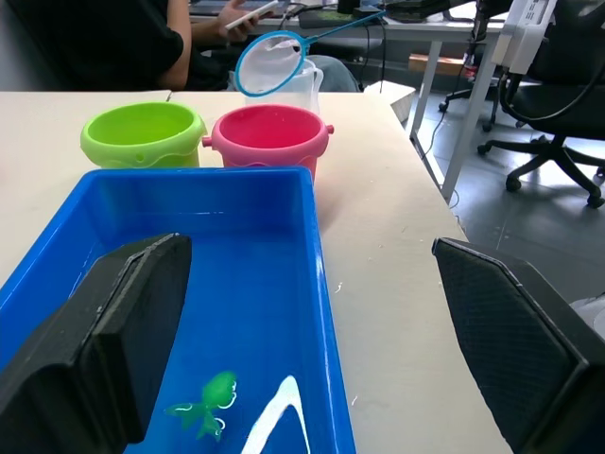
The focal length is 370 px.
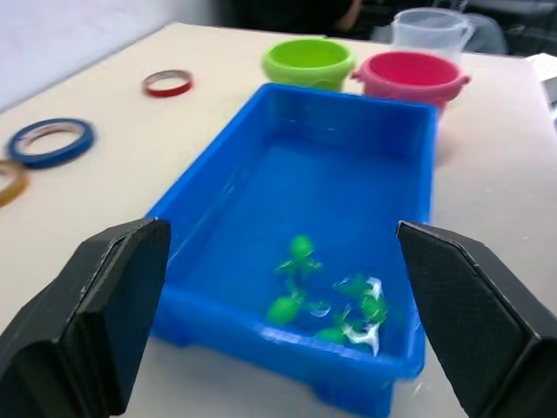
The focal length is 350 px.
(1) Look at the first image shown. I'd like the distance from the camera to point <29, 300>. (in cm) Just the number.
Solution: 23
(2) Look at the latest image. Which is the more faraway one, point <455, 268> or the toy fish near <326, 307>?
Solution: toy fish near <326, 307>
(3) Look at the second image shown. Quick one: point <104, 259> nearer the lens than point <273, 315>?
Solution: Yes
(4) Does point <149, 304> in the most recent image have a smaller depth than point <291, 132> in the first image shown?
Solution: Yes
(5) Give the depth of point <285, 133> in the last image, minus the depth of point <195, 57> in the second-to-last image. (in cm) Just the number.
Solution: -62
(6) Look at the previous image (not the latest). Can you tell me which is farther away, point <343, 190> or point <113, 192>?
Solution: point <343, 190>
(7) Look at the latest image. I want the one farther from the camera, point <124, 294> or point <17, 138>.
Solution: point <17, 138>
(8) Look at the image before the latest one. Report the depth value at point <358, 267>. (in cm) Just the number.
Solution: 34
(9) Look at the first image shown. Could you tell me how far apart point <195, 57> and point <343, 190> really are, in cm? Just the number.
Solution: 81
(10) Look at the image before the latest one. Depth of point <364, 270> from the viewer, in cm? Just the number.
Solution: 34
